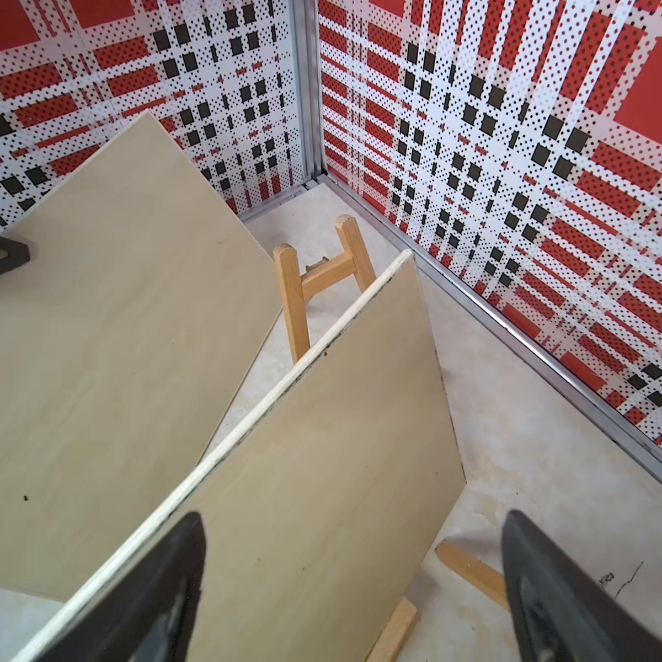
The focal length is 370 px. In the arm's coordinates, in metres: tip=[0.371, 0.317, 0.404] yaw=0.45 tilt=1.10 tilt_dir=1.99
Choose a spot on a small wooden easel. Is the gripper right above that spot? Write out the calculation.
Small wooden easel: pixel (297, 288)
Spot straight below the gripper: (333, 588)
Gap right in the image ≈ -0.044 m
Gap up in the image ≈ 0.229 m
Image right, in the arm's axes = (cos(yaw), sin(yaw)) = (cos(0.45), sin(0.45)) = (0.900, 0.435)
Image up, in the arm's axes = (-sin(yaw), cos(yaw)) = (-0.435, 0.900)
Move = gap right × image right + gap up × image up = -0.044 × (0.900, 0.435) + 0.229 × (-0.435, 0.900) = (-0.139, 0.187) m
New position = tip + move = (0.371, 0.317) + (-0.139, 0.187) = (0.232, 0.504) m
Length of the move = √((-0.139)² + 0.187²) = 0.233 m
Lined up (within 0.02 m)? 0.233 ≥ 0.02, so no
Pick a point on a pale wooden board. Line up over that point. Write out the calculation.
Pale wooden board: pixel (51, 389)
Spot straight below the gripper: (333, 588)
Gap right in the image ≈ -0.283 m
Gap up in the image ≈ 0.150 m
Image right, in the arm's axes = (cos(yaw), sin(yaw)) = (cos(0.45), sin(0.45)) = (0.900, 0.435)
Image up, in the arm's axes = (-sin(yaw), cos(yaw)) = (-0.435, 0.900)
Move = gap right × image right + gap up × image up = -0.283 × (0.900, 0.435) + 0.150 × (-0.435, 0.900) = (-0.320, 0.012) m
New position = tip + move = (0.371, 0.317) + (-0.320, 0.012) = (0.051, 0.329) m
Length of the move = √((-0.320)² + 0.012²) = 0.320 m
Lined up before the move (within 0.02 m)? 0.320 ≥ 0.02, so no
